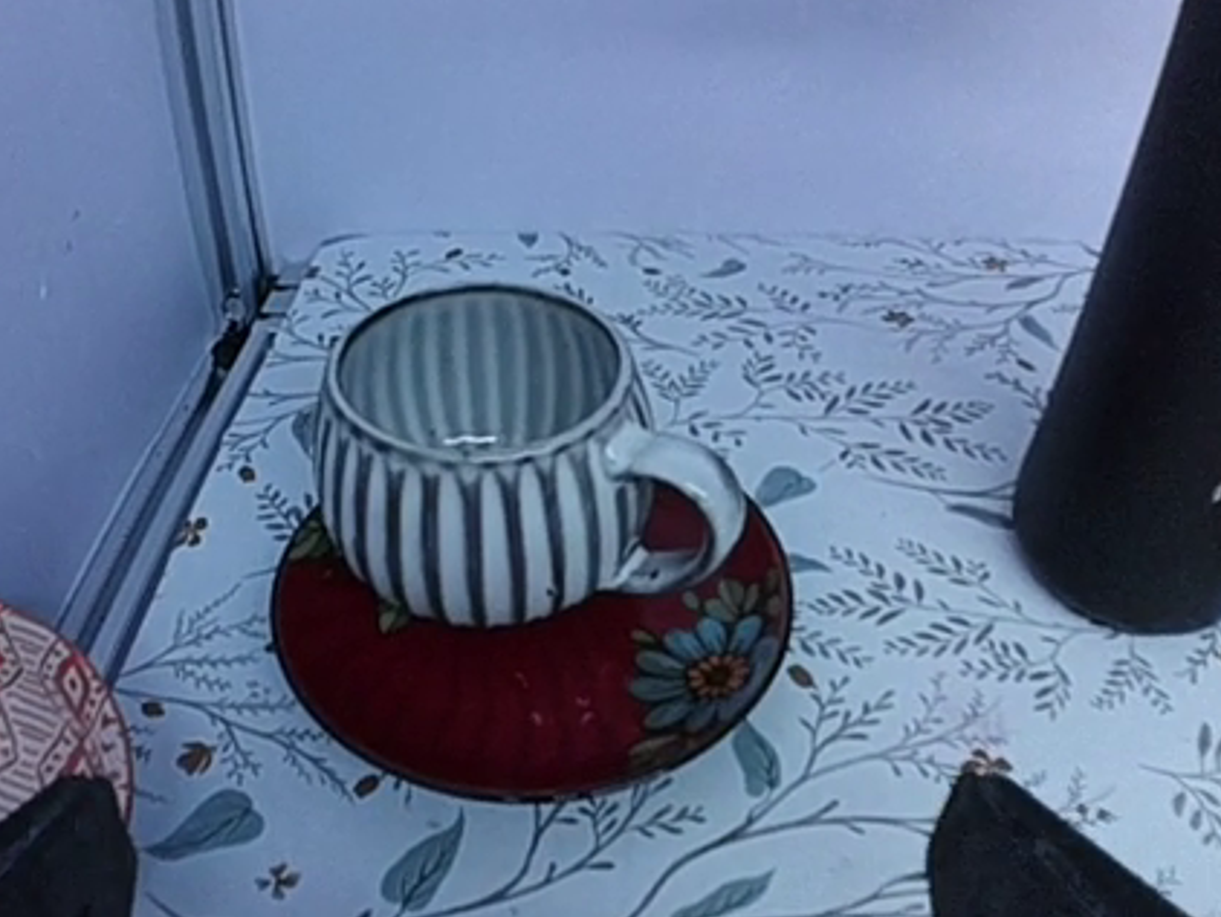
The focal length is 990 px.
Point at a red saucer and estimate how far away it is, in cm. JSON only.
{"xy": [603, 695], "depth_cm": 26.8}
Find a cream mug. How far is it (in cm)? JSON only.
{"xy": [487, 391], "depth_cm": 32.3}
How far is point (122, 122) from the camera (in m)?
0.422
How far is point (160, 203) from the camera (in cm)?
46.7
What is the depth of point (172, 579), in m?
0.320
